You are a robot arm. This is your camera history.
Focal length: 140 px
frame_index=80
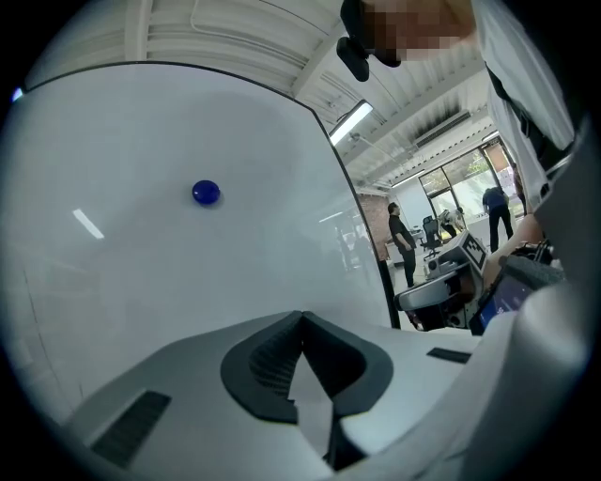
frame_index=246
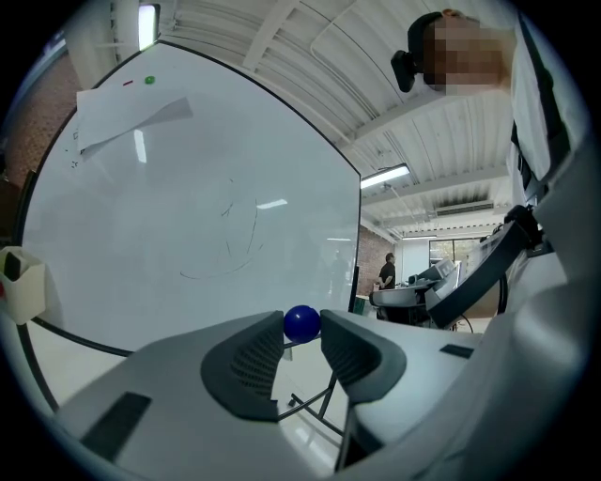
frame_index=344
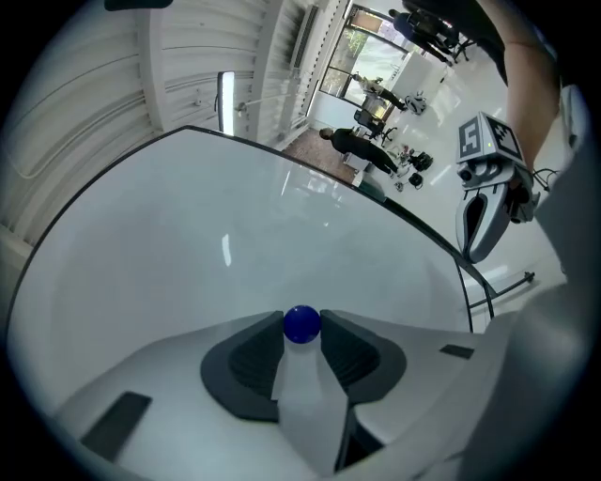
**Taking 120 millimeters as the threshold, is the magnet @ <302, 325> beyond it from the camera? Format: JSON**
{"result": false}

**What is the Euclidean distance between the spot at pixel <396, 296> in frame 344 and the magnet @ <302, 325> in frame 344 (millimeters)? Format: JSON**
{"result_mm": 166}

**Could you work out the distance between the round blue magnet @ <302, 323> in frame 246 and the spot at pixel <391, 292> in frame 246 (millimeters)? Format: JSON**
{"result_mm": 202}

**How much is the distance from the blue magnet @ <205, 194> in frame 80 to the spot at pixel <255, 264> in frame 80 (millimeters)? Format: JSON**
{"result_mm": 101}

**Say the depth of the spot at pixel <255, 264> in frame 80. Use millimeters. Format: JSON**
{"result_mm": 160}

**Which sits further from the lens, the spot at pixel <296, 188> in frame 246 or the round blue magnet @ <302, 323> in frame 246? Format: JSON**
{"result": "spot at pixel <296, 188> in frame 246"}

